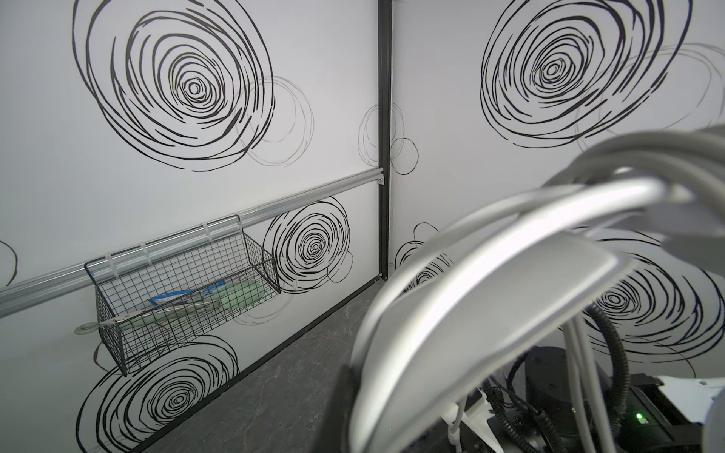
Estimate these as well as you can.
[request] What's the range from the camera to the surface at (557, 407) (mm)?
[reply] Its depth is about 237 mm.
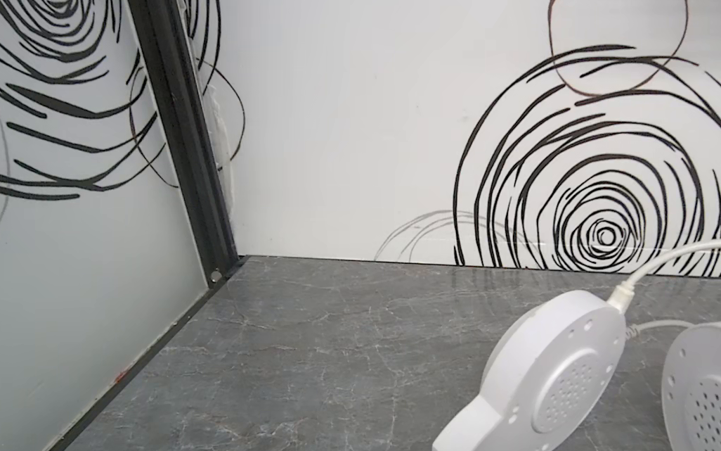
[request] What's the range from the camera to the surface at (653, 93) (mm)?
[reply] Its depth is about 429 mm.
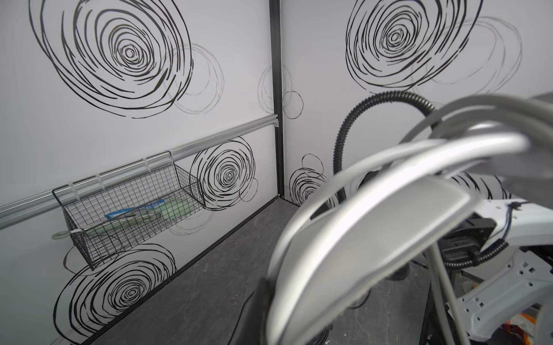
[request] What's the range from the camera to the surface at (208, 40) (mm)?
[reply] Its depth is about 613 mm.
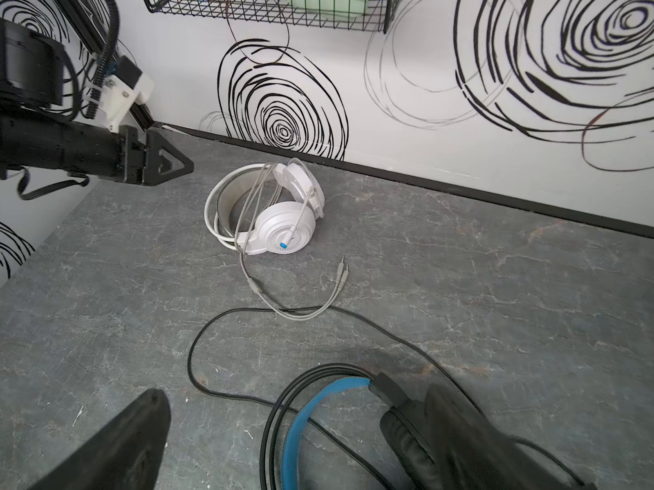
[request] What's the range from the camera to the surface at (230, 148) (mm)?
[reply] Its depth is about 620 mm.
